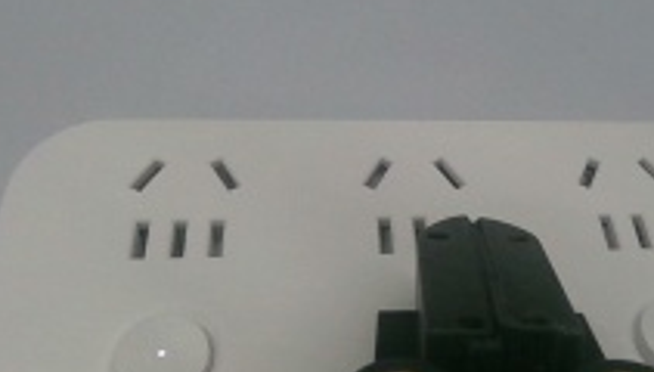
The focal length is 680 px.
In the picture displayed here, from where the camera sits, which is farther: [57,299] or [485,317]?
[57,299]

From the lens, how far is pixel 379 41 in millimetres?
201

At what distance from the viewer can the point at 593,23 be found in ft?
0.69

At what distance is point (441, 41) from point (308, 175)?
0.09m

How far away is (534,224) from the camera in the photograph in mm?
121

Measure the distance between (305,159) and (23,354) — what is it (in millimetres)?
58

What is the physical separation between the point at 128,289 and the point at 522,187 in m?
0.07

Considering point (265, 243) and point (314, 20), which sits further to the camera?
point (314, 20)

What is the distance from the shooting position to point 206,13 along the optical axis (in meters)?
0.21

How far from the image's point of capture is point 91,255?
0.12 meters

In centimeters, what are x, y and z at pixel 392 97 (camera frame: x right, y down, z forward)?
(1.8, -2.4, 18.6)

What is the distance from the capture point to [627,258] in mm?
117

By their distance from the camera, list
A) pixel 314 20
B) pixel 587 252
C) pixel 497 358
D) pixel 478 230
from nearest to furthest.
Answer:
pixel 497 358
pixel 478 230
pixel 587 252
pixel 314 20

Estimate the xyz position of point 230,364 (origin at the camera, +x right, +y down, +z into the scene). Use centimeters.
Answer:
(-1.5, 2.8, 10.5)

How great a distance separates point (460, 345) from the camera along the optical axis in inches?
2.90

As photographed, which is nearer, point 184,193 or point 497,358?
point 497,358

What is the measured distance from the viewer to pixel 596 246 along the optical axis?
4.67 inches

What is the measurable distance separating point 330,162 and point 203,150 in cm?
2.4

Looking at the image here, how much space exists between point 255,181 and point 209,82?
69 millimetres

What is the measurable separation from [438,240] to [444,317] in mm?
20

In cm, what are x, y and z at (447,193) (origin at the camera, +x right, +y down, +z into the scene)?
(2.3, 0.2, 12.6)

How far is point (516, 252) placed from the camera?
8.8cm

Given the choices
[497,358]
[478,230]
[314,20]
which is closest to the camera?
[497,358]
